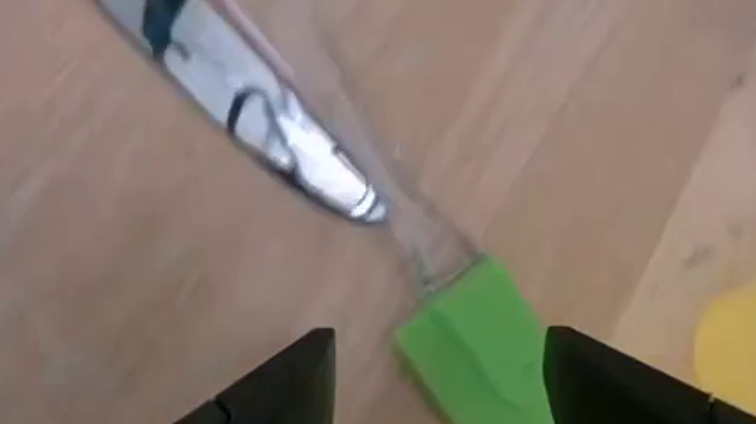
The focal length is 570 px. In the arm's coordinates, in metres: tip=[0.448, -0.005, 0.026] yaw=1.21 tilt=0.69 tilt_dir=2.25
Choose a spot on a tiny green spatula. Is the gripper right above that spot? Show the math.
Tiny green spatula: pixel (488, 400)
Spot straight below the gripper: (379, 354)
Gap right in the image: about 0.028 m
Gap up in the image: about -0.011 m
Image right, in the arm's axes = (cos(yaw), sin(yaw)) = (cos(1.21), sin(1.21)) = (0.353, 0.936)
Image up, in the arm's axes = (-sin(yaw), cos(yaw)) = (-0.936, 0.353)
Move = gap right * image right + gap up * image up = 0.028 * (0.353, 0.936) + (-0.011) * (-0.936, 0.353) = (0.020, 0.022) m
Target = tip + move = (0.448, -0.005) + (0.020, 0.022) = (0.468, 0.017) m
Length of the move = sqrt(0.020^2 + 0.022^2) = 0.030 m
Lined up (within 0.02 m)? 0.030 >= 0.02, so no
